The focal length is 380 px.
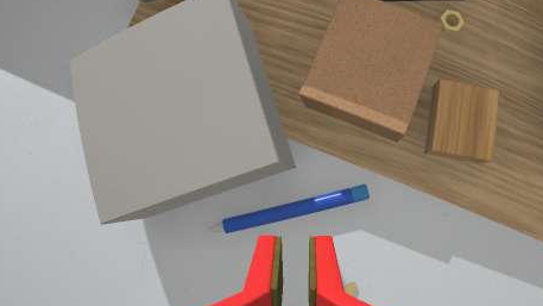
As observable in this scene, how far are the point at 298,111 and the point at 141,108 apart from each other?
10.8cm

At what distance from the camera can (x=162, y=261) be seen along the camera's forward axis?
0.923ft

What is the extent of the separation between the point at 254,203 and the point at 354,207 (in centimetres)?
7.1

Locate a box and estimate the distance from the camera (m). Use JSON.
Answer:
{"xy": [371, 64], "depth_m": 0.220}

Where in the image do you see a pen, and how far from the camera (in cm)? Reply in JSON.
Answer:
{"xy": [292, 210], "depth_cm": 25.3}

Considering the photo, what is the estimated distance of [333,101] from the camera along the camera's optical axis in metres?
0.223

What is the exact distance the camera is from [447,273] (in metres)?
0.237

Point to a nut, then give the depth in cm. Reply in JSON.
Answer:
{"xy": [454, 18], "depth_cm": 24.6}

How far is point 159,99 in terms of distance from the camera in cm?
22.1

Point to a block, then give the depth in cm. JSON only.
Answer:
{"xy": [462, 122], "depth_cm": 21.7}

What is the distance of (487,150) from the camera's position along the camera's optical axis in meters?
0.212

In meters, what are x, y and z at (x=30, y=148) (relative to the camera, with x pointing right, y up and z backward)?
(-0.237, 0.007, -0.321)

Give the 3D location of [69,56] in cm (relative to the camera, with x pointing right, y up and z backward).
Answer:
(-19.3, 9.2, -31.9)

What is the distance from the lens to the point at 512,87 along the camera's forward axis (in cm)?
23.6

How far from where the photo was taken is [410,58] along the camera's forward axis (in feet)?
0.706

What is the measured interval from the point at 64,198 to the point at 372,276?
268 mm

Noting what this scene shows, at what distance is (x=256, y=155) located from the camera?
0.206 meters
